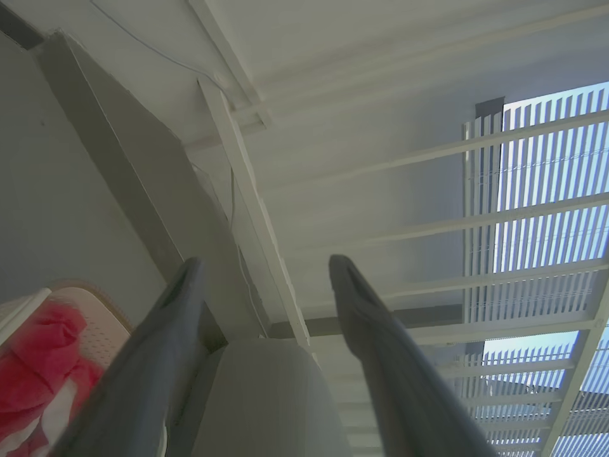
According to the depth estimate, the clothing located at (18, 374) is thirty-one centimetres from the camera.
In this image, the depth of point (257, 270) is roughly one hundred thirty centimetres.
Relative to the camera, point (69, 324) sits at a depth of thirty-eight centimetres.
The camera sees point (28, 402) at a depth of thirty-one centimetres.
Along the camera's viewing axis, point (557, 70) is eighty-four centimetres out.
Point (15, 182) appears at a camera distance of forty-five centimetres.
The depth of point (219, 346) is ninety centimetres.
